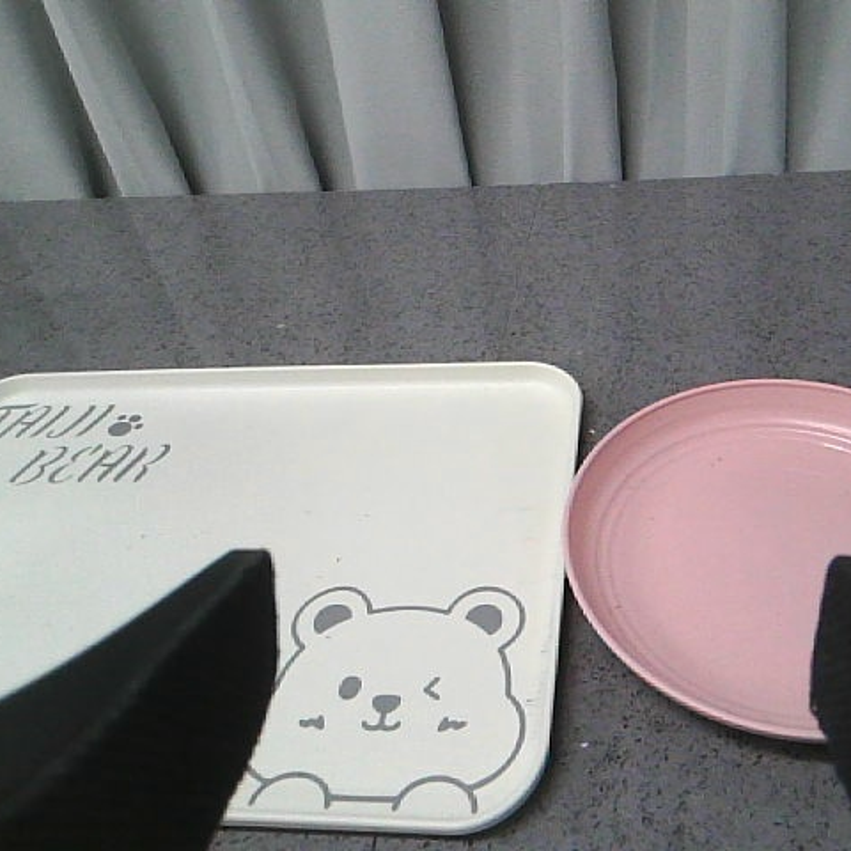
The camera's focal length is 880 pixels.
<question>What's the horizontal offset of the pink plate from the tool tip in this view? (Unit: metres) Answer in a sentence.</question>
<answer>Centering the tool tip on the pink plate calls for a sideways translation of 0.081 m to the right.</answer>
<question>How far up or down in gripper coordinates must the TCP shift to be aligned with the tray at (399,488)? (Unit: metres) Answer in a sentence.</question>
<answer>The up/down move of the end effector in its own frame that lines it up with the tray at (399,488) is 0.136 m down.</answer>
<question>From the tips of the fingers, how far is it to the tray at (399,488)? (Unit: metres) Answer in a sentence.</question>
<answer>Measured at the fingertips, my distance to the tray at (399,488) is 0.345 m.</answer>
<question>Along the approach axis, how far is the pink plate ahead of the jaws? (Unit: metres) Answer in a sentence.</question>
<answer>The remaining forward travel before the fingers are even with the pink plate is 0.274 m.</answer>
